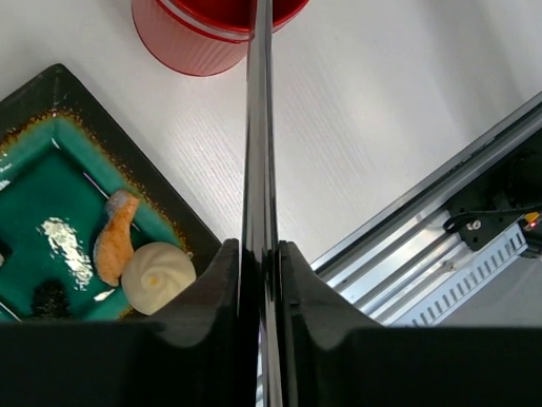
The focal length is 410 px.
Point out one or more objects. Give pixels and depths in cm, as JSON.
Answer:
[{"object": "lunch box", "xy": [47, 220], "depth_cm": 32.3}, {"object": "plate", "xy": [58, 83], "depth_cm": 30.0}, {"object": "beige disc", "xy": [158, 276], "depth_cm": 31.8}]

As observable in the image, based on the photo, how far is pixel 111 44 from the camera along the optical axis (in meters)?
0.33

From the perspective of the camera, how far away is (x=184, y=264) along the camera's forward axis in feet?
1.09

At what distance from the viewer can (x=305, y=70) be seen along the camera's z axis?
1.240 feet

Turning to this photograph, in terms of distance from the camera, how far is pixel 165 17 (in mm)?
222

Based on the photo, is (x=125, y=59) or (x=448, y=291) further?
(x=448, y=291)

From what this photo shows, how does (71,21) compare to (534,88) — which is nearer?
(71,21)

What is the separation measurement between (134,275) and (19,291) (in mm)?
94

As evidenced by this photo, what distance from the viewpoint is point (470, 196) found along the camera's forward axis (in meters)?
0.45

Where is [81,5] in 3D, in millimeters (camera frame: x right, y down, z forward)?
(-149, -155, 316)

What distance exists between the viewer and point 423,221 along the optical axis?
1.452 feet

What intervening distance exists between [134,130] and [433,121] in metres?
0.30

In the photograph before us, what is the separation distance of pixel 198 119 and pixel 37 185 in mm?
138

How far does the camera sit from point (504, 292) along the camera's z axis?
19.39 inches

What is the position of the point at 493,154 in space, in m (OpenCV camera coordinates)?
(0.245, -0.054, 0.450)

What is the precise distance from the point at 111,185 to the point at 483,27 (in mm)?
405

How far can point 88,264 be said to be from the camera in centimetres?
33.7

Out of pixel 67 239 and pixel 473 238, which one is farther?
pixel 473 238
